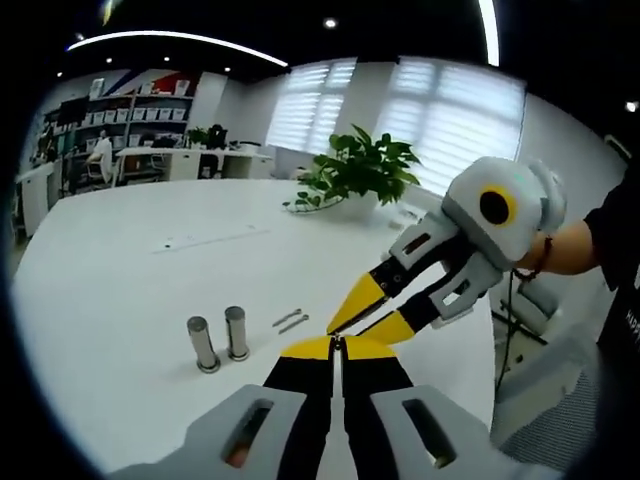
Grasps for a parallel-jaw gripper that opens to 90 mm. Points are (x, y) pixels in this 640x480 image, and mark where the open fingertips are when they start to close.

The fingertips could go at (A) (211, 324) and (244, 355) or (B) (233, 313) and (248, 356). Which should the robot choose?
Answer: B

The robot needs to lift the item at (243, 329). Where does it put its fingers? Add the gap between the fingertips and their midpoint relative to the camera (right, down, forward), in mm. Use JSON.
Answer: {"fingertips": [[216, 333], [256, 334]], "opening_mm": 42, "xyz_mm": [-96, 91, 182]}

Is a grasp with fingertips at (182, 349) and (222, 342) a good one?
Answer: Yes

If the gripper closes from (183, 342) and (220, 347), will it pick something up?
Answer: Yes

